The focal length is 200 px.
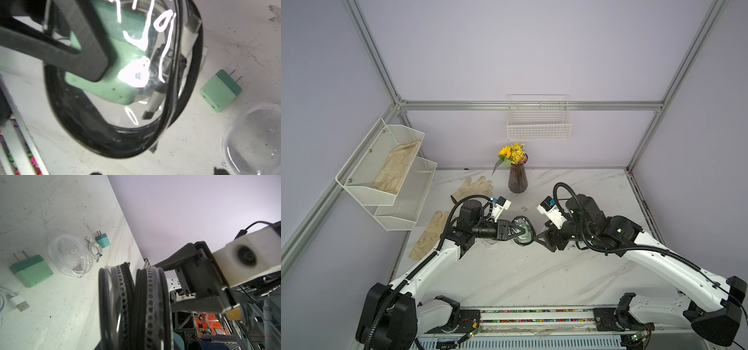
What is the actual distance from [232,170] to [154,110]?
23.6 cm

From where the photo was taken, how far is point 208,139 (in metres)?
0.300

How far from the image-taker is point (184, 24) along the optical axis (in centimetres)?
8.8

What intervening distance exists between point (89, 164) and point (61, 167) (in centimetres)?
4.5

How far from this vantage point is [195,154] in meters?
0.300

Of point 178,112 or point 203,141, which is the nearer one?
point 178,112

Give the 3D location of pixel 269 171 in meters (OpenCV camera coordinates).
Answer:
(0.177, 0.106, 0.277)

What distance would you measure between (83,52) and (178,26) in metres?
0.045

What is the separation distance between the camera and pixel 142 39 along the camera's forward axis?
0.313ft

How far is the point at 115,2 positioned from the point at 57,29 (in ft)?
0.126

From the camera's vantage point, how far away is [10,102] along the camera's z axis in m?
0.383

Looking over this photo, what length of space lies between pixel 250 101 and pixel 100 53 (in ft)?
0.903

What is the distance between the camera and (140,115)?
0.365ft

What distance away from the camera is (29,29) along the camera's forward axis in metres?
0.107

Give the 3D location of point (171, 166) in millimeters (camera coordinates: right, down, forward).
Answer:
(46, 105, 304)

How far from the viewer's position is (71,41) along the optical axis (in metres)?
0.104

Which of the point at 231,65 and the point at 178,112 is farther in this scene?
the point at 231,65

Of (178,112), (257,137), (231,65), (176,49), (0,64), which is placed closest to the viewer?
(176,49)

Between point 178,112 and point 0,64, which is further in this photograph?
point 0,64

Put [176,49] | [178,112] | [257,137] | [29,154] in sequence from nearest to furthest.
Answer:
[176,49], [178,112], [257,137], [29,154]

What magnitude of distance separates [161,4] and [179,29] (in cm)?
1.5

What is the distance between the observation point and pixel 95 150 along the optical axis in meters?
0.124

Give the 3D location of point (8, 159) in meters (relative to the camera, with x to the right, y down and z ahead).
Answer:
(-0.216, 0.108, 0.366)
